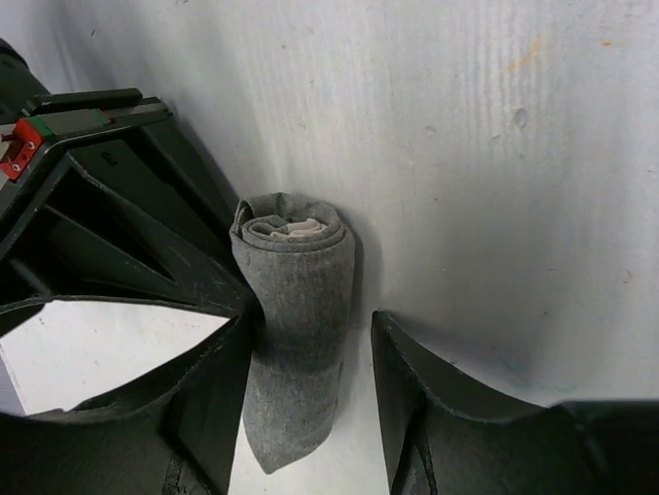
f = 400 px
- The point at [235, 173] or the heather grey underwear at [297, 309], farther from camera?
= point at [235, 173]
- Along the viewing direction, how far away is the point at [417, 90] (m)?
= 0.117
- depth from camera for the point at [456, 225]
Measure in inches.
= 4.9
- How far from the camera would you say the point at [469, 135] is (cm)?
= 11.4
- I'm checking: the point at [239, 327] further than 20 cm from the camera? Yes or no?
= No.
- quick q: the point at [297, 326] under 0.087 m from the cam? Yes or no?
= No.
